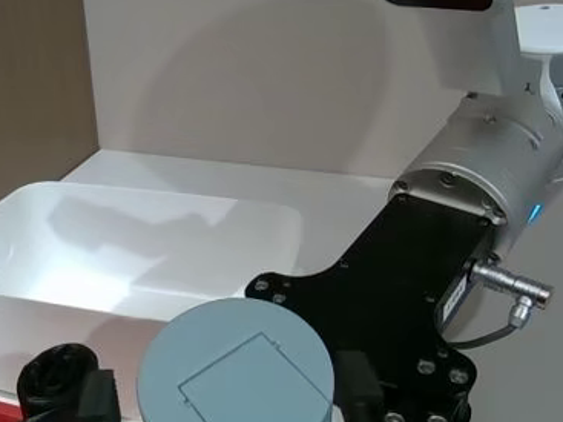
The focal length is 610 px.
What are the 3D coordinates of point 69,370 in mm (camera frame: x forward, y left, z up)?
(302, 109, -82)

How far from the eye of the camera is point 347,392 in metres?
0.171

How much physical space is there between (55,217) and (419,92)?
51.0cm

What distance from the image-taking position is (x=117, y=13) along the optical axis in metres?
0.872

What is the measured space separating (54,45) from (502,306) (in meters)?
0.786

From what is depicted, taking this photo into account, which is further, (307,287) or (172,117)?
(172,117)

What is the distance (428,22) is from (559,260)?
0.801m

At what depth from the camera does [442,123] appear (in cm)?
86.0

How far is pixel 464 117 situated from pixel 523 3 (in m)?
0.563

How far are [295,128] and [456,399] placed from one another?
725mm

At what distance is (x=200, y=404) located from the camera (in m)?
0.155

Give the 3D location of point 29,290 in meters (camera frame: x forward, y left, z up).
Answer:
(0.608, 0.263, -0.084)

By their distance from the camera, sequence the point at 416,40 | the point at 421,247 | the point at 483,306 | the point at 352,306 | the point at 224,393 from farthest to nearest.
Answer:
the point at 483,306 > the point at 416,40 > the point at 421,247 > the point at 352,306 > the point at 224,393

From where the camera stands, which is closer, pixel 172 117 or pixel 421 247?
pixel 421 247

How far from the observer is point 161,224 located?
610 mm

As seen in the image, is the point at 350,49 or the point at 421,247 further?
the point at 350,49

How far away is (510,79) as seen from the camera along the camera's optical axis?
10.15 inches

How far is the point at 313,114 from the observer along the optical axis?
886mm

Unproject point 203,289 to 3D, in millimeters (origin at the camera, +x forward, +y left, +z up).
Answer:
(635, 83, -82)

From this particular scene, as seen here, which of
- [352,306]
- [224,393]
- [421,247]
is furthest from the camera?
[421,247]

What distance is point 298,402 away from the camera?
0.513 feet

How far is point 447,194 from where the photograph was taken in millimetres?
273

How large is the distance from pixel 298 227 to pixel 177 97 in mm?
414
